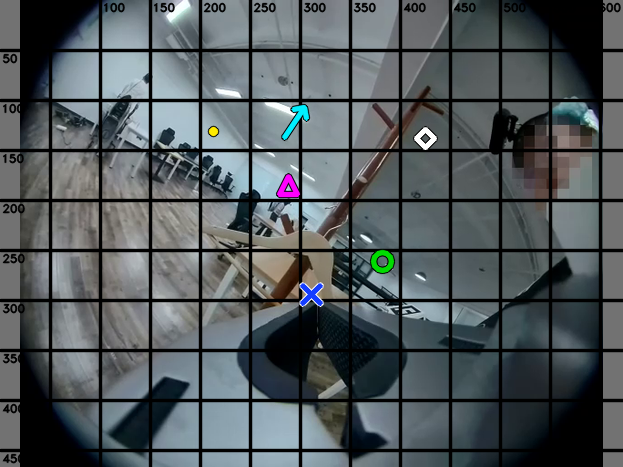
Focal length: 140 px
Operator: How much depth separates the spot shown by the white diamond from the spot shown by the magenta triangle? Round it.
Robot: approx. 3.5 metres
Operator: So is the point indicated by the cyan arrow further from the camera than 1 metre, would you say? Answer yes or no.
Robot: yes
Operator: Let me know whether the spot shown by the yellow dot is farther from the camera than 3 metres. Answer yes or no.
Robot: yes
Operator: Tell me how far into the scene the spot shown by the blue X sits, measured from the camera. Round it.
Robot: approx. 0.9 metres
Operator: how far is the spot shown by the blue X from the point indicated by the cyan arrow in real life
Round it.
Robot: approx. 3.8 metres
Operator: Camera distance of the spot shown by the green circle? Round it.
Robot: approx. 4.8 metres
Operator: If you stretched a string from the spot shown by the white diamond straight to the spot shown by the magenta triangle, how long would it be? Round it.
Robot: approx. 4.4 metres
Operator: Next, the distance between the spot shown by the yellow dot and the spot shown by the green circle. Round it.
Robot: approx. 8.3 metres
